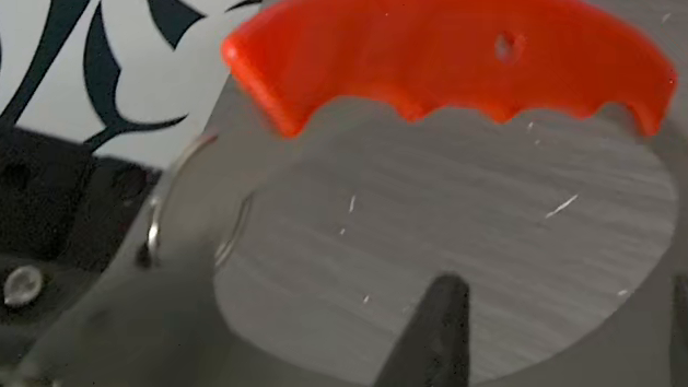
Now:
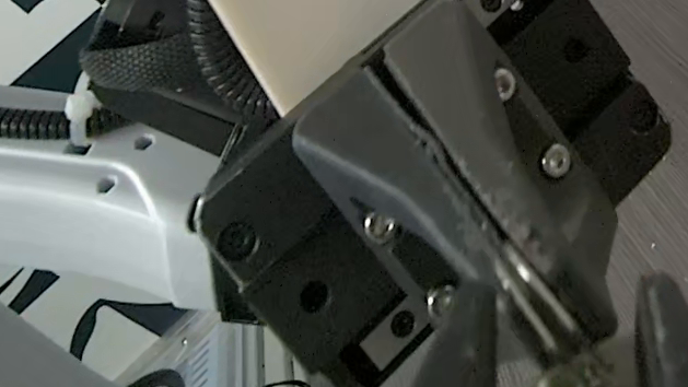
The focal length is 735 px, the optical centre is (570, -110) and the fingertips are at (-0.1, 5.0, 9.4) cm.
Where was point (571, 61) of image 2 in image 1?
[22, 188]
